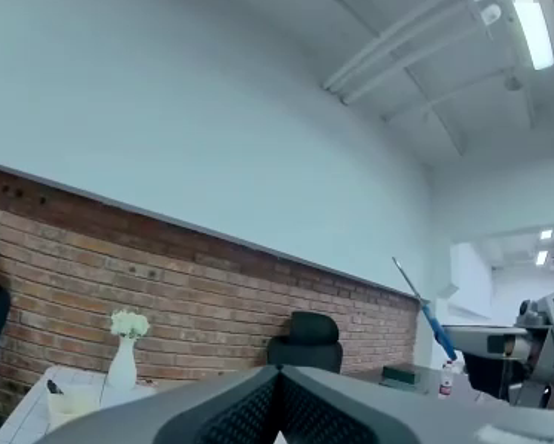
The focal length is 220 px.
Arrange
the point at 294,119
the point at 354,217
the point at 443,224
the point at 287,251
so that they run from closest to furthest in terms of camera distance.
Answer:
the point at 287,251, the point at 294,119, the point at 354,217, the point at 443,224

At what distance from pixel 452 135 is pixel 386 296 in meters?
2.004

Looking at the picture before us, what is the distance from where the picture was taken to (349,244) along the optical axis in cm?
137.8

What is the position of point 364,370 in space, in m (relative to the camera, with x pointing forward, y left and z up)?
(1.385, -0.664, -1.092)

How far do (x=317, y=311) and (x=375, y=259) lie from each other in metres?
0.584

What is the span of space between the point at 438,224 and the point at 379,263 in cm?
140.8

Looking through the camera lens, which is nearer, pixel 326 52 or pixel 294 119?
pixel 294 119

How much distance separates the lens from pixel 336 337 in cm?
113.6

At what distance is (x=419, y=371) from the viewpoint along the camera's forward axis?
1.235m

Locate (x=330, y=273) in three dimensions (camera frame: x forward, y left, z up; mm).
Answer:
(1414, -351, -336)

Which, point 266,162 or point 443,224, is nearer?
point 266,162

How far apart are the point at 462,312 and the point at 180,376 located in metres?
3.952

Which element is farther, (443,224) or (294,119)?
(443,224)

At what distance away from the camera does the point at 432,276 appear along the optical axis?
6.812ft

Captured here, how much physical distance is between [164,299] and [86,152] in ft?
2.152

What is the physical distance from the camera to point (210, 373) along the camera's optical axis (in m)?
0.855

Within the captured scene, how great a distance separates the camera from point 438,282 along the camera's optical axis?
200.3 cm

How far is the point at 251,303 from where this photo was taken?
106.2 centimetres

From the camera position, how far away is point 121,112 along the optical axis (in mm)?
786

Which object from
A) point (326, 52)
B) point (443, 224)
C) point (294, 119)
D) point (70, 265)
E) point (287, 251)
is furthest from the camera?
point (443, 224)

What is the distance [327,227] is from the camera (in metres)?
1.288

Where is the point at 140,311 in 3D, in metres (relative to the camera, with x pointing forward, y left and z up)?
(0.778, 0.557, -0.347)

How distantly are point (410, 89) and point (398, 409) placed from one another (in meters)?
2.483
